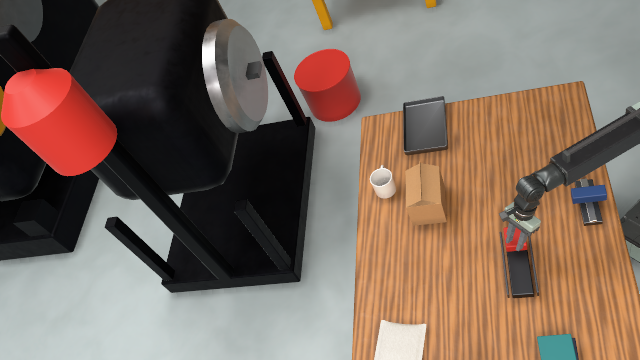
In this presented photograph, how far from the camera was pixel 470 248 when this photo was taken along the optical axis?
217.2 centimetres

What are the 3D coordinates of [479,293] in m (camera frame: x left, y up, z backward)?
(-0.546, -0.388, -2.063)

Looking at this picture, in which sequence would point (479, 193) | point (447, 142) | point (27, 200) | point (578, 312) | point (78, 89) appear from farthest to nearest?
point (27, 200) > point (447, 142) > point (479, 193) > point (78, 89) > point (578, 312)

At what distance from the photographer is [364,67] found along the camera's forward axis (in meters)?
4.073

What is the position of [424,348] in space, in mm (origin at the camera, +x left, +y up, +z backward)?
(-349, -562, -2012)

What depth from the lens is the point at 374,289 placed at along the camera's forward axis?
2.198 m

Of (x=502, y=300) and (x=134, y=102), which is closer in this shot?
(x=502, y=300)

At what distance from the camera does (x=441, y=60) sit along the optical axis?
3881mm

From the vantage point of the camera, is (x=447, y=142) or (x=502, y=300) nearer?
(x=502, y=300)

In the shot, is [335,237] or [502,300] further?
[335,237]

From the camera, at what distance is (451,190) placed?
2342 millimetres

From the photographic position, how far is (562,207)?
2.152 m

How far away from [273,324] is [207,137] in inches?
43.52

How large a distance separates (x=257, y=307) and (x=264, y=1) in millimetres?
2723

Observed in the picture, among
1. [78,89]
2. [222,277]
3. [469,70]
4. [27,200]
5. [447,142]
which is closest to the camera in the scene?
[78,89]

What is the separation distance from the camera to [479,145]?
7.957ft

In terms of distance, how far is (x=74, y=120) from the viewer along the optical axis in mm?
2092

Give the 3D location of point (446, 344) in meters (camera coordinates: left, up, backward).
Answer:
(-0.419, -0.545, -1.996)

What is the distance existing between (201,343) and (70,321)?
0.933 m

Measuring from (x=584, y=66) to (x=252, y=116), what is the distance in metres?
2.015

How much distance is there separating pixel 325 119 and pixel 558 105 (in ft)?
5.644

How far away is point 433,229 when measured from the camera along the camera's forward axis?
226.6cm

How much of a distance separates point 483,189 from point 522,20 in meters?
2.002
